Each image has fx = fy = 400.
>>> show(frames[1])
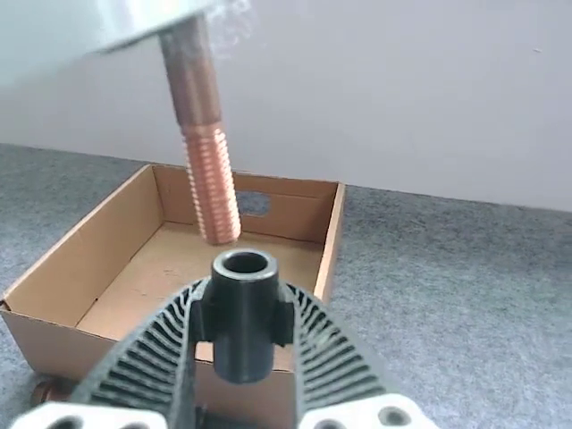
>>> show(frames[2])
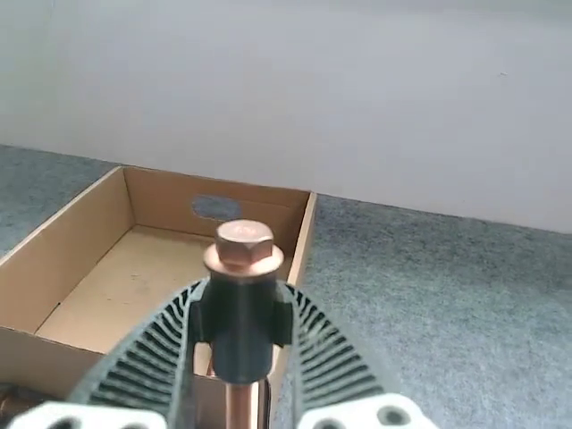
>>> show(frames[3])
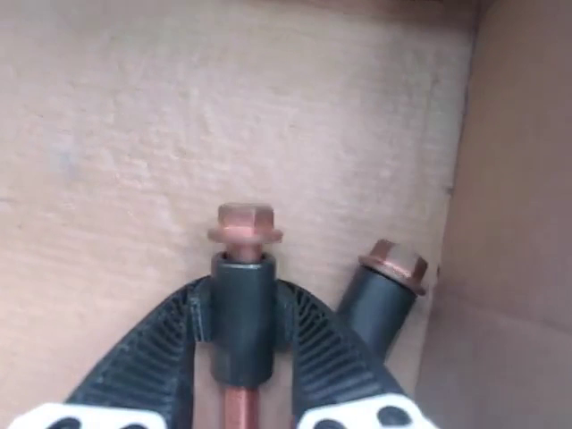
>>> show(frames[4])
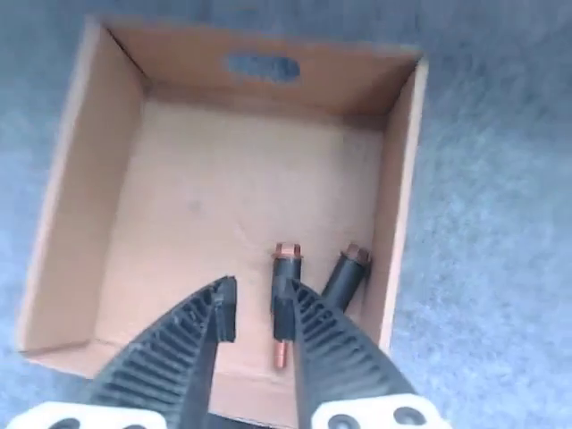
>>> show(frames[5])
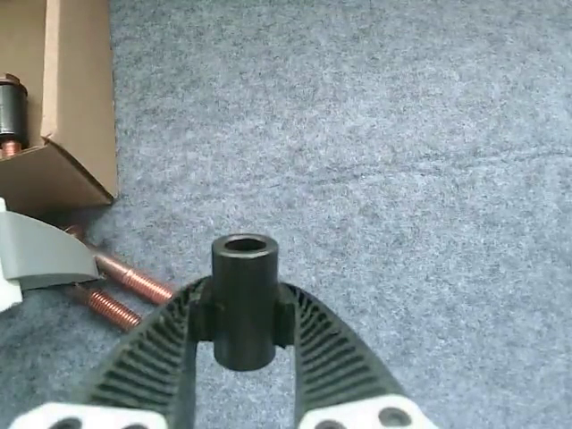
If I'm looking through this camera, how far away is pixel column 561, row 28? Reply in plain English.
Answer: 10.3 inches from the camera.
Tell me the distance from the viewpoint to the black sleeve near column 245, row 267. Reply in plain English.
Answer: That's 4.2 inches.
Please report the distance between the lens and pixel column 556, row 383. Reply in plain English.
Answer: 7.3 inches from the camera.
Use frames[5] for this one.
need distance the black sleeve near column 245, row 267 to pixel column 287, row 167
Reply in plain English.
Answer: ~5.0 inches
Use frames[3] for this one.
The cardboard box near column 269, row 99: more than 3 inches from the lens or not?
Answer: yes
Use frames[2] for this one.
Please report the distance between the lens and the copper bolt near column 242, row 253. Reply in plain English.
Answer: It's roughly 4.0 inches from the lens.
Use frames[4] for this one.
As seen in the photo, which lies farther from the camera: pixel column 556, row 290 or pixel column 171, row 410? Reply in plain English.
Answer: The farther one is pixel column 556, row 290.
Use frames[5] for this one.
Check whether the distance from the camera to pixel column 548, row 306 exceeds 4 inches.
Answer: yes
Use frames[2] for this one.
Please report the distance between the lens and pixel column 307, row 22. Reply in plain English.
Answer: Roughly 15.0 inches.
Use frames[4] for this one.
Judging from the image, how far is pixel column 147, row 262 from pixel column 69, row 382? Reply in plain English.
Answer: It's about 3.7 inches.
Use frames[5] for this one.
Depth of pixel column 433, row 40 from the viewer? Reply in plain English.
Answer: It's 10.2 inches away.
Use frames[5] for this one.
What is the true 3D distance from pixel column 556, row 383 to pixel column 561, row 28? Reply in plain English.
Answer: 8.6 inches or so.
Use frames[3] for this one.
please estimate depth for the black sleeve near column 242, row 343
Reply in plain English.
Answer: Roughly 4.4 inches from the viewpoint.
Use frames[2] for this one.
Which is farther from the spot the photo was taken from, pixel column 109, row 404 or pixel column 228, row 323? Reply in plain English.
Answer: Pixel column 228, row 323 sits farther back.
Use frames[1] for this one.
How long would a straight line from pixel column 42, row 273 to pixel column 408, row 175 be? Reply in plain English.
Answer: Just about 13.9 inches.
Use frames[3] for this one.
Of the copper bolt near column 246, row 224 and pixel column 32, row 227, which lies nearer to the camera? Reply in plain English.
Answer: Pretty sure it's the copper bolt near column 246, row 224.
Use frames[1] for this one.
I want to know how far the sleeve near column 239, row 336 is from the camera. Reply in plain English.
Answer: Somewhere near 4.4 inches.
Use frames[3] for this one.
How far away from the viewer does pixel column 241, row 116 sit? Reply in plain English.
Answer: Estimated at 5.5 inches.
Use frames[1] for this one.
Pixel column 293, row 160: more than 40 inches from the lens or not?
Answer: no
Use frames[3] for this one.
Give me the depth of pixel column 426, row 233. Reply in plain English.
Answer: That's 5.1 inches.
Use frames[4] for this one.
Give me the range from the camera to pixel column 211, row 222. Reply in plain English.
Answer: 11.2 inches from the camera.
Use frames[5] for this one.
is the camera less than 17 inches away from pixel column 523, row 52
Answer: yes
